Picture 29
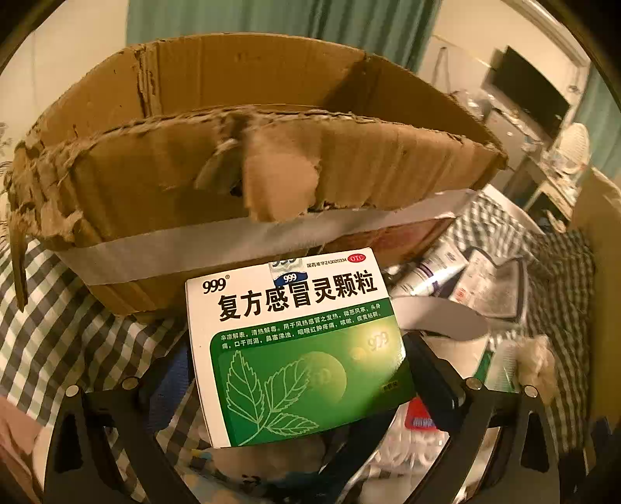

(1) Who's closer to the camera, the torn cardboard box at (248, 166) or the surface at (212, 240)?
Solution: The closer one is the torn cardboard box at (248, 166).
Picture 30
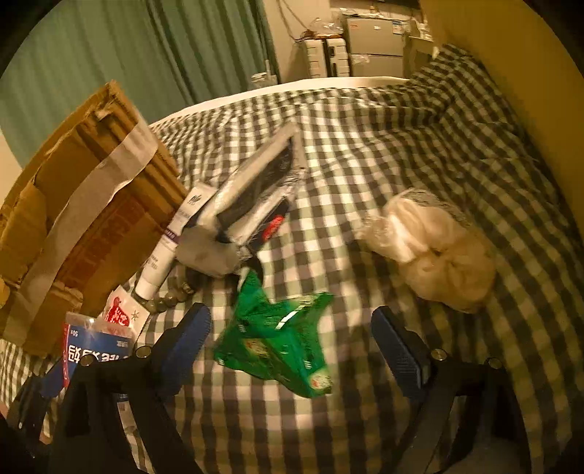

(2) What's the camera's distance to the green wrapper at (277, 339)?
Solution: Approximately 10.6 centimetres.
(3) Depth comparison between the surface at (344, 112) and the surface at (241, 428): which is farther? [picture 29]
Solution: That's the surface at (344, 112).
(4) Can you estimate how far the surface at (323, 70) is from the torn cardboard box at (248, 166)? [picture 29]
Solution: My estimate is 26.4 centimetres.
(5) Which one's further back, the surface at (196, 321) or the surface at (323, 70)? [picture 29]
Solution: The surface at (323, 70) is further.
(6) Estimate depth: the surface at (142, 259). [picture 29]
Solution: About 7.4 centimetres.
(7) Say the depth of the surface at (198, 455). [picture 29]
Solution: 10.8 centimetres.
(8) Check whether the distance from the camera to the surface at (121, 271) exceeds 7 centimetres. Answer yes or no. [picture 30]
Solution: yes
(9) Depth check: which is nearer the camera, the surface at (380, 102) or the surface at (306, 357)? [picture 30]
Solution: The surface at (306, 357).
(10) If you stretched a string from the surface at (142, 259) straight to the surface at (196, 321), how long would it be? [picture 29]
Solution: Roughly 3.3 centimetres.
